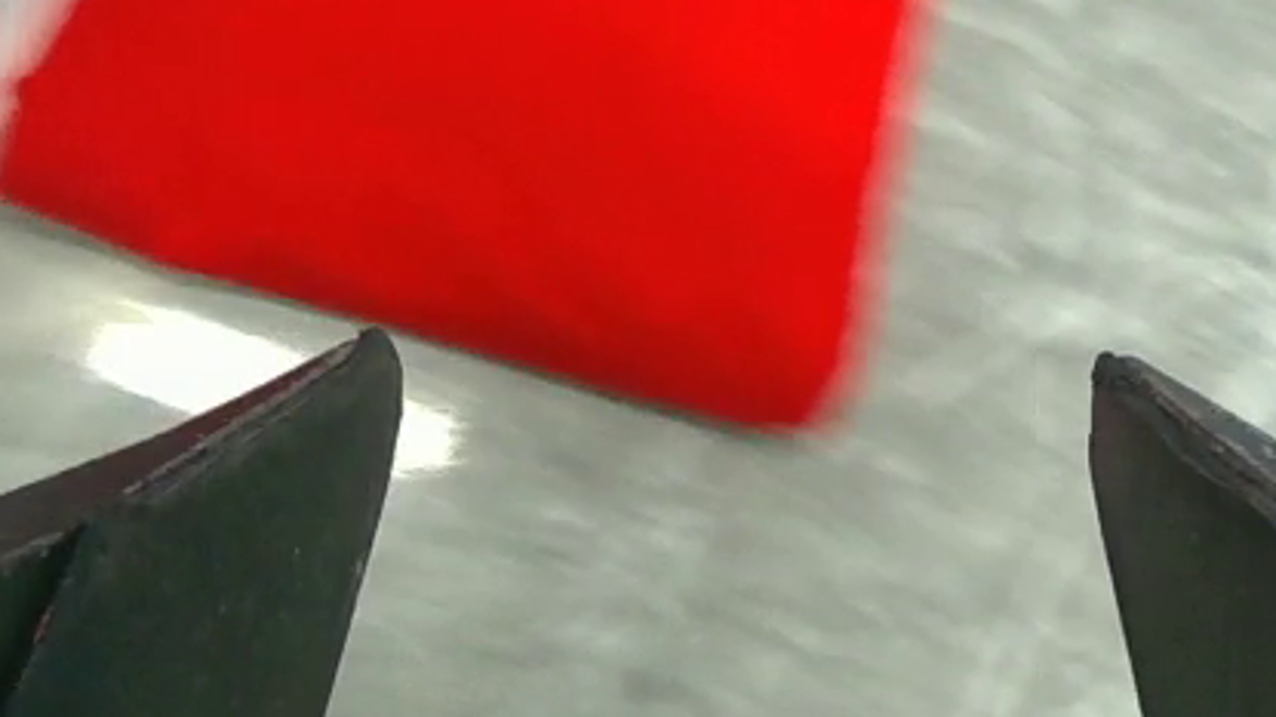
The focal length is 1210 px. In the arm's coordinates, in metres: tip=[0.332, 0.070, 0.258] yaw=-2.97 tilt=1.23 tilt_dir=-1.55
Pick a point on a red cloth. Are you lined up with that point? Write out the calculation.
Red cloth: at (481, 53)
Where the gripper would land if it went straight down: (456, 517)
Gap right in the picture ≈ -0.010 m (measured parallel to the ground, though from here the point appears right of the landing spot)
Gap up in the picture ≈ 0.140 m
Picture right, in the arm's axes = (cos(yaw), sin(yaw)) = (cos(-2.97), sin(-2.97)) = (-0.985, -0.171)
Picture up, in the arm's axes = (-sin(yaw), cos(yaw)) = (0.171, -0.985)
Move = gap right × picture right + gap up × picture up = -0.010 × (-0.985, -0.171) + 0.140 × (0.171, -0.985) = (0.034, -0.136) m
Goal = tip + move = (0.332, 0.070) + (0.034, -0.136) = (0.366, -0.066) m
Distance to move = √(0.034² + (-0.136)²) = 0.140 m
Lined up (within 0.02 m)? 0.140 ≥ 0.02, so no
